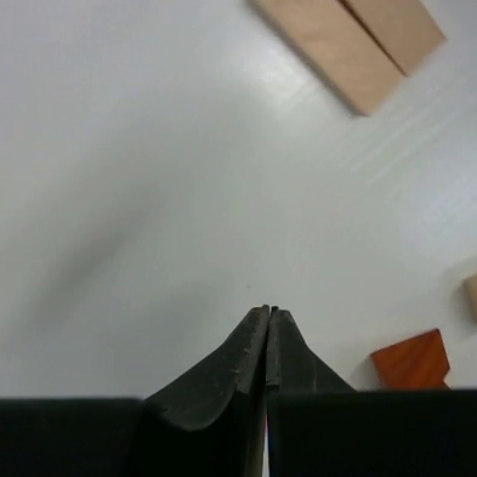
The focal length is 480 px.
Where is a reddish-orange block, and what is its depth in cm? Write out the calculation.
Location: (415, 363)
Edge pixels: (381, 378), (446, 357)
Apparent size = sqrt((446 - 381)^2 + (378 - 357)^2) = 68 px
Physical size: about 3.9 cm
Depth = focal length * physical size / apparent size = 480 * 3.9 / 68 = 27.5 cm
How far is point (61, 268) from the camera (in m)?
0.24
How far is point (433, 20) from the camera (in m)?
0.21
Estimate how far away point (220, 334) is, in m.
0.26
